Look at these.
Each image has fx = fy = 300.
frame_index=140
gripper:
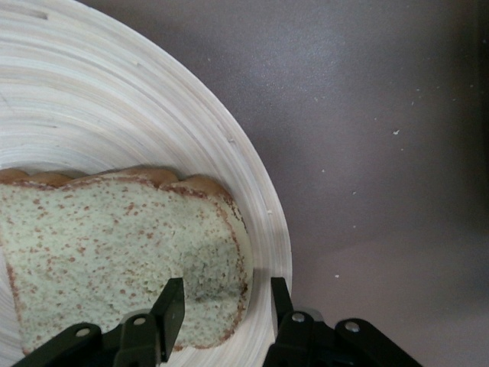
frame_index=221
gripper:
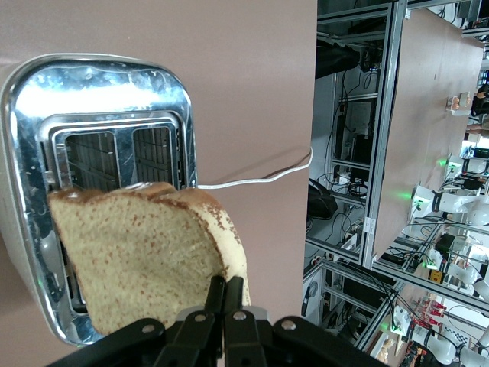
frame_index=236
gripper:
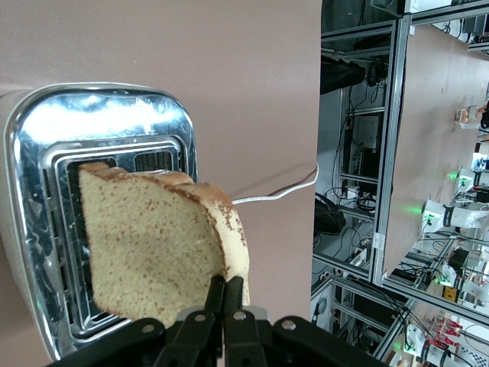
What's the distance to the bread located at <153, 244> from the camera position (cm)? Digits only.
17.9

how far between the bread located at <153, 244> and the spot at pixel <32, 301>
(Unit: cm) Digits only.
12.4

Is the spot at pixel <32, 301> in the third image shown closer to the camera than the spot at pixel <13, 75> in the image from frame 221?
no

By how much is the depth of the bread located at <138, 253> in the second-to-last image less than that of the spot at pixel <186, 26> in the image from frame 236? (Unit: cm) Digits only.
27.8

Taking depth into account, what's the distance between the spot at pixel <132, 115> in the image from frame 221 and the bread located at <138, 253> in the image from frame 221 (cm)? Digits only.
11.8

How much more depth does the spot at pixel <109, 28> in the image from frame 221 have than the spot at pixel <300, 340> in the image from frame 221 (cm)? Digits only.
28.0

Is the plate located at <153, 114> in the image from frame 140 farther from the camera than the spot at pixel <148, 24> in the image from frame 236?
no

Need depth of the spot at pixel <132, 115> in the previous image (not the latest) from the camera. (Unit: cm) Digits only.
24.1

